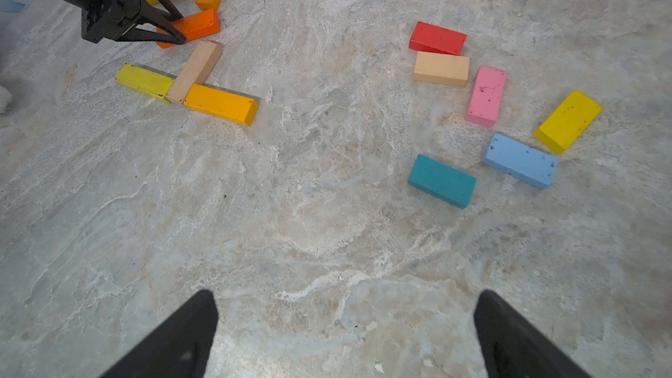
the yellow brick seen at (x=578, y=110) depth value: 0.282 m
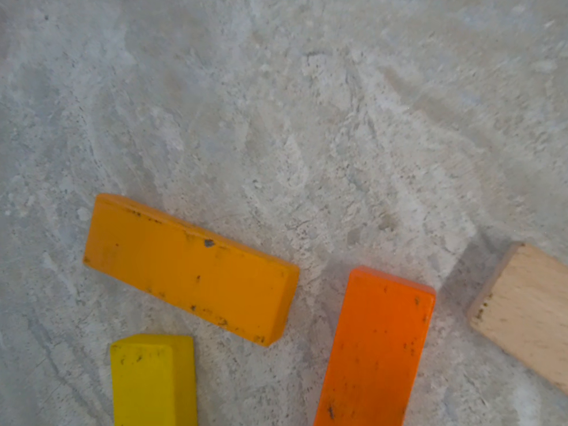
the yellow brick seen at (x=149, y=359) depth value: 0.149 m
